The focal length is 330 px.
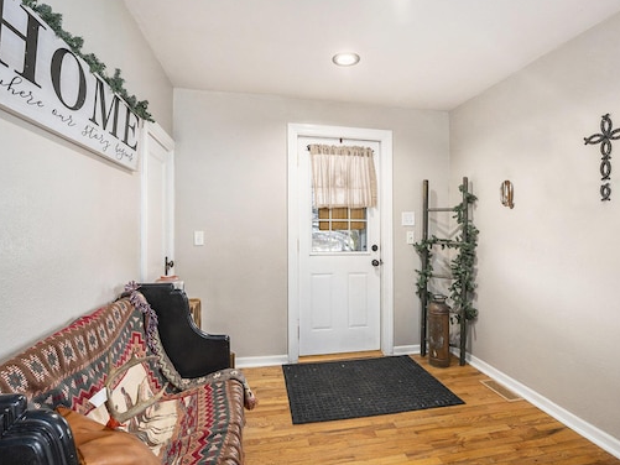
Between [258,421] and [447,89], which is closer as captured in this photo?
[258,421]

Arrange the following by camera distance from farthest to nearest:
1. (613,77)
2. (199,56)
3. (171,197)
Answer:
(171,197) → (199,56) → (613,77)

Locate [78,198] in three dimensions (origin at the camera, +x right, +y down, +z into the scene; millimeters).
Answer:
(-938, -141, 1351)

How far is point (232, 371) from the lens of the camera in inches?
73.4

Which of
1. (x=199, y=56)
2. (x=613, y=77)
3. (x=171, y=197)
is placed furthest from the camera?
(x=171, y=197)

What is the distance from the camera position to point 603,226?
1890 mm

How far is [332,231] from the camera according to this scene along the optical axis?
10.7ft

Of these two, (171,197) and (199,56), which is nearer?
(199,56)

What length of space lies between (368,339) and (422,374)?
2.10ft

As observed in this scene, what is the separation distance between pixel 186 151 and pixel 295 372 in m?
2.17

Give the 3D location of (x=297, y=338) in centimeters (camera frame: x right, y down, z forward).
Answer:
(-11, 99, 310)

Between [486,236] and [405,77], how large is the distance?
5.11 feet

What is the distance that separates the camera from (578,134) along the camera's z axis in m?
2.02

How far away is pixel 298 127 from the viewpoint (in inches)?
121

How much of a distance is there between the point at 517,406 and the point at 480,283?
101cm

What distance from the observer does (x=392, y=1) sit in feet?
5.68

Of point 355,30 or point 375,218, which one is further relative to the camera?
point 375,218

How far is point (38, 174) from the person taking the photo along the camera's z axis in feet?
3.63

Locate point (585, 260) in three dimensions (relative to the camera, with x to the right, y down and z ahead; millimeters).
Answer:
(1738, 172, 1999)

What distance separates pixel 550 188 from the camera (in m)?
2.24

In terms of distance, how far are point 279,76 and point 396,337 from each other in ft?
8.71

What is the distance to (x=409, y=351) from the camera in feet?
10.8

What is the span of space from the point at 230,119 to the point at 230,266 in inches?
52.9
